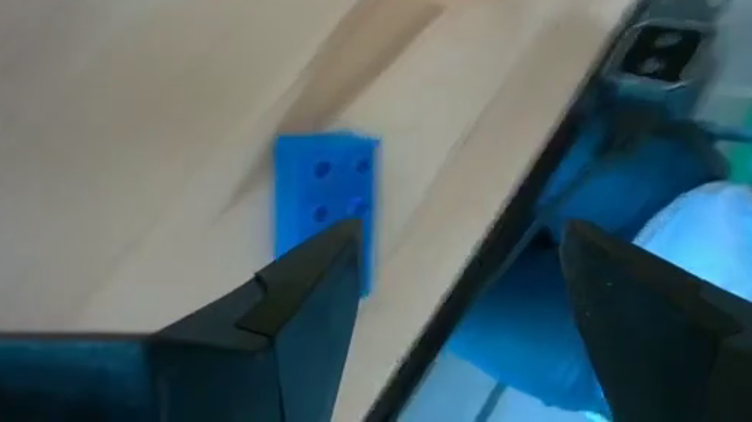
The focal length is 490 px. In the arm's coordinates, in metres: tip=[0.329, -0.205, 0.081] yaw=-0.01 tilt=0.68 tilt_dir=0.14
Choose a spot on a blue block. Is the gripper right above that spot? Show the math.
Blue block: pixel (324, 197)
Spot straight below the gripper: (329, 175)
Offset right in the picture ≈ -0.002 m
Offset up in the picture ≈ -0.008 m
Picture right, in the arm's axes = (cos(yaw), sin(yaw)) = (cos(-0.01), sin(-0.01)) = (1.000, -0.010)
Picture up, in the arm's axes = (-sin(yaw), cos(yaw)) = (0.010, 1.000)
Move = offset right * picture right + offset up * picture up = -0.002 * (1.000, -0.010) + (-0.008) * (0.010, 1.000) = (-0.002, -0.008) m
Goal = tip + move = (0.329, -0.205) + (-0.002, -0.008) = (0.327, -0.213) m
Length of the move = sqrt((-0.002)^2 + (-0.008)^2) = 0.008 m
Lined up (within 0.02 m)? 0.008 < 0.02, so yes
